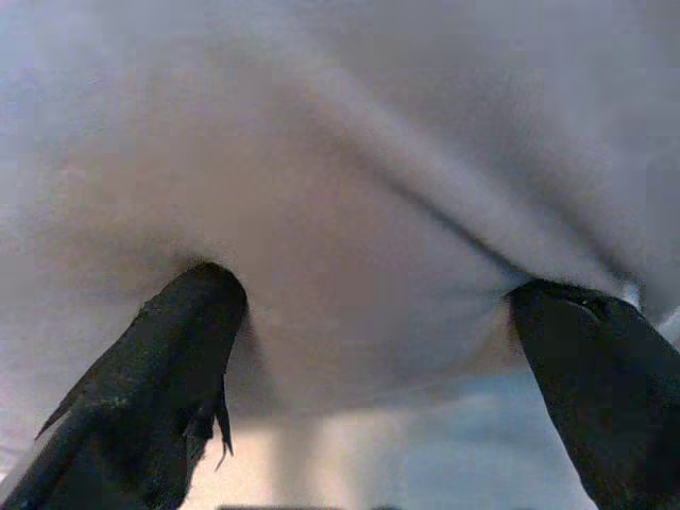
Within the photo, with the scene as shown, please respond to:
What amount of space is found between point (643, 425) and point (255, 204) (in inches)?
2.70

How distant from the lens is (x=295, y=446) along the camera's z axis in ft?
0.451

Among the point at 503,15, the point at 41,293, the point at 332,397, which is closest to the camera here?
the point at 503,15

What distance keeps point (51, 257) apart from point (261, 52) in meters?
0.057

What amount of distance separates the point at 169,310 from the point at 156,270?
0.020 meters

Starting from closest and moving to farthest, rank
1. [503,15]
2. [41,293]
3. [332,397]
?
[503,15] < [41,293] < [332,397]

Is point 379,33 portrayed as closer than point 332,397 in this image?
Yes

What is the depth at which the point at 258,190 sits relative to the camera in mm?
75

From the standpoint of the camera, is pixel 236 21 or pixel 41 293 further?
pixel 41 293

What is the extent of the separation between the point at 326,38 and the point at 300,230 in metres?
0.031

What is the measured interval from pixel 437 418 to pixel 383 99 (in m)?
0.097

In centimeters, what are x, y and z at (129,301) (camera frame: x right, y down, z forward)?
(-4.5, 0.9, 9.4)

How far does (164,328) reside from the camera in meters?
0.069

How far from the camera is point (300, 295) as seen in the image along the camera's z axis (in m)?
0.088

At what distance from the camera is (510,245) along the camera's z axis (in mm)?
80

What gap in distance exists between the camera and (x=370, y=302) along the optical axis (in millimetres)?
86

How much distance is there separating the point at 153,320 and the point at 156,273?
21 millimetres

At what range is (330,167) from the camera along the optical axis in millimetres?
72

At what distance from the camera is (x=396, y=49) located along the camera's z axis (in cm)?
6.4

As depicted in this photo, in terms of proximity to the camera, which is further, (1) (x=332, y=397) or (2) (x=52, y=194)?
(1) (x=332, y=397)

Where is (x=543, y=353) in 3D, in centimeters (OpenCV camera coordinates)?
(3.8, 1.8, 8.3)

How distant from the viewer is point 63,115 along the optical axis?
7.2 centimetres

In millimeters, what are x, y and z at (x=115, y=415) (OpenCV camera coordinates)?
(-29, 20, 57)
